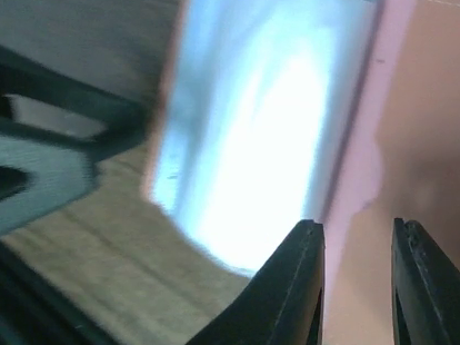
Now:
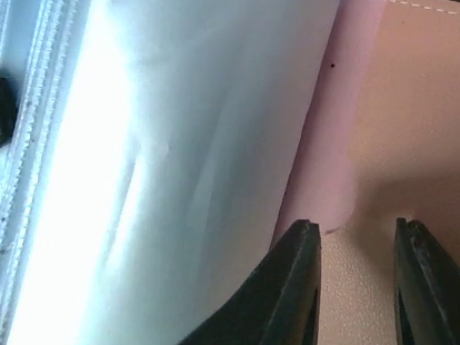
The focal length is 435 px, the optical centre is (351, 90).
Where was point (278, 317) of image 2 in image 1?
on the gripper
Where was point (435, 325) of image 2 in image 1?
on the gripper
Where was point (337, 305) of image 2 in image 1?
out of view
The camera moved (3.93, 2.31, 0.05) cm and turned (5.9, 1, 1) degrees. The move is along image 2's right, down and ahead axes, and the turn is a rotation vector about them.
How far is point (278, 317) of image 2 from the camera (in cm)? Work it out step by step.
Same point in image 1: it moves with the camera, so can't triangulate
Depth by eye ≈ 5.8 cm
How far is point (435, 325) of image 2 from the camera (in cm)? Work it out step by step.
Same point in image 1: it moves with the camera, so can't triangulate
Depth by eye ≈ 6.0 cm
